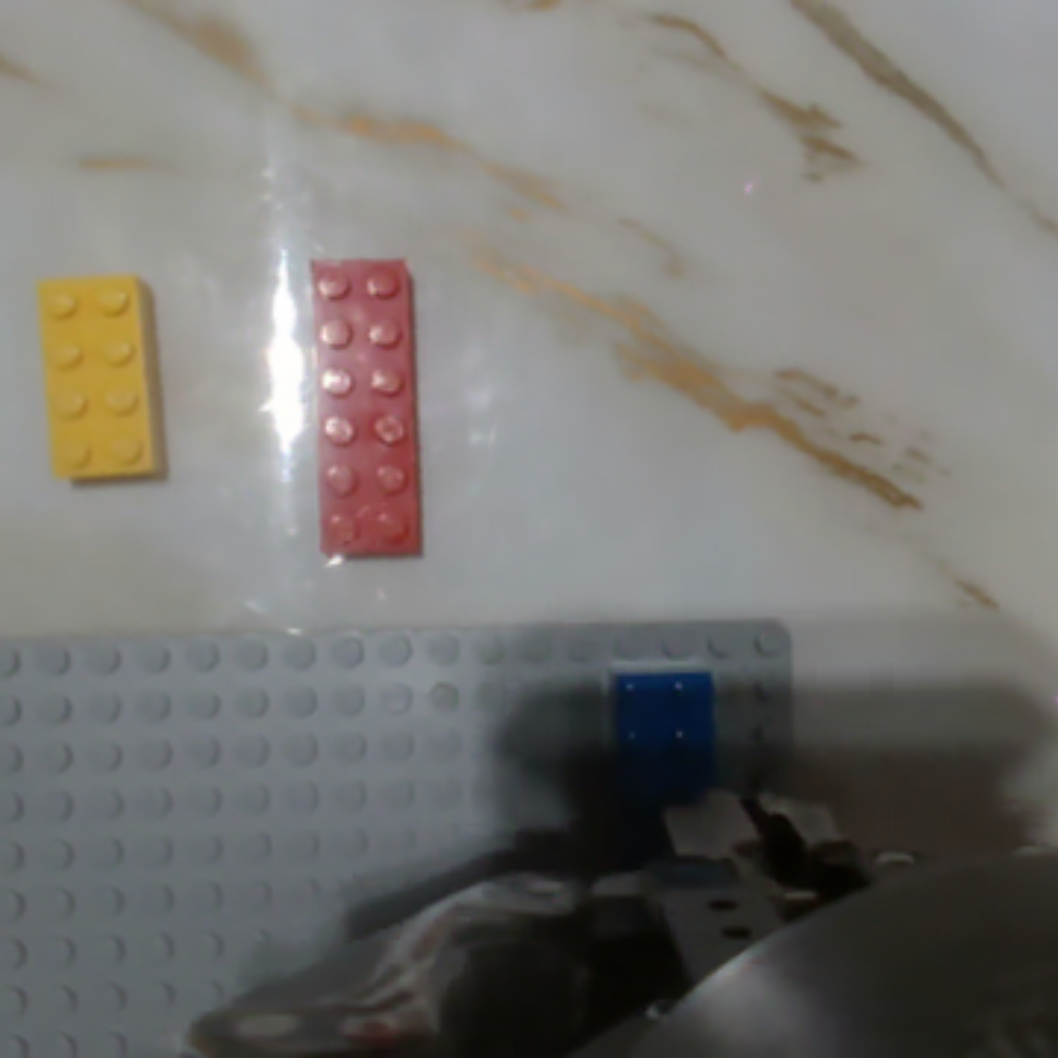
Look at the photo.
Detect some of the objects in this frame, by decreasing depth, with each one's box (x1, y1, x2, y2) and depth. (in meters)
red lego brick: [312, 259, 423, 558]; 0.220 m
blue lego brick: [614, 673, 717, 808]; 0.216 m
yellow lego brick: [38, 276, 165, 479]; 0.215 m

